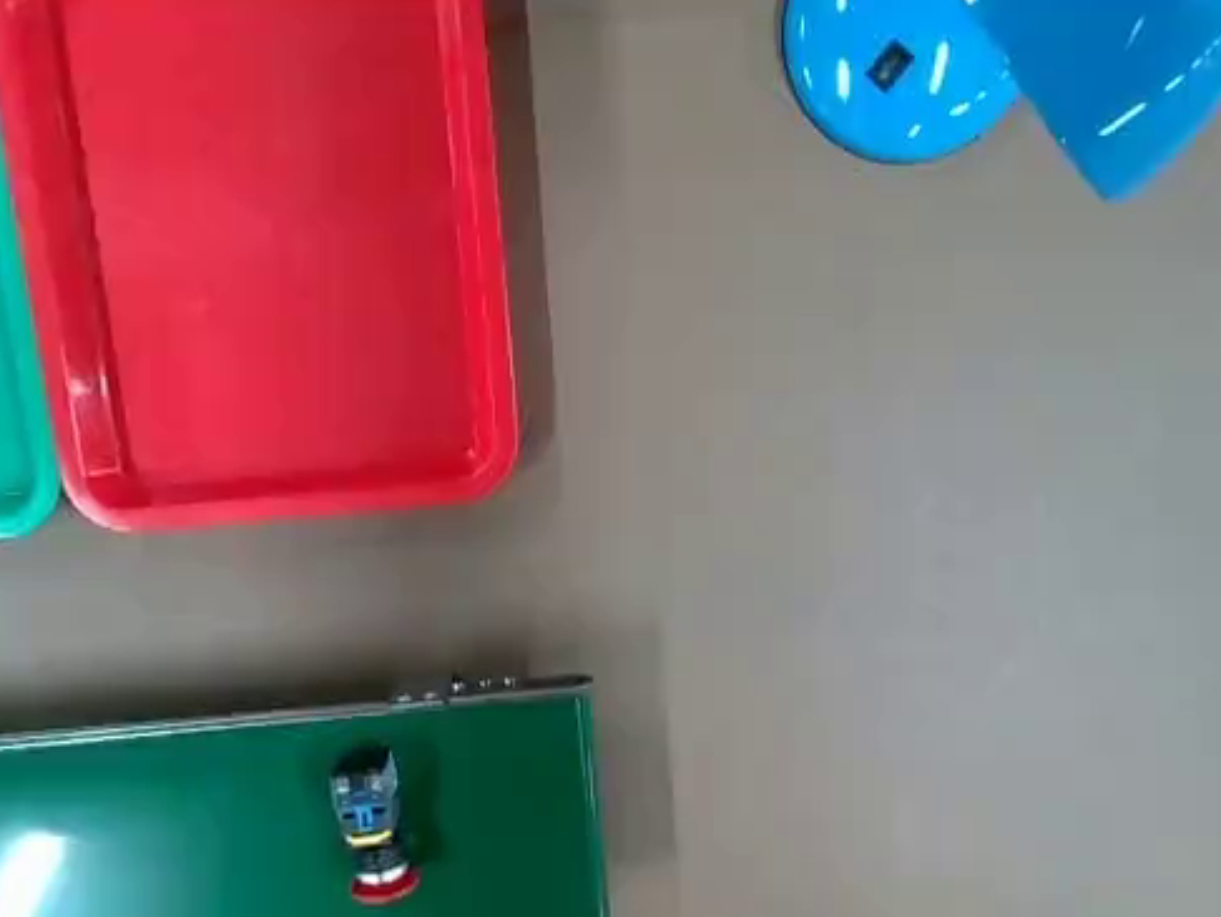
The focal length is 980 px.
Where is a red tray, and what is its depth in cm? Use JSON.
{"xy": [252, 174], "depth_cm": 54.7}
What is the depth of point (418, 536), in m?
0.590
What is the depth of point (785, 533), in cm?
58.9
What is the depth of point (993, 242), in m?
0.555
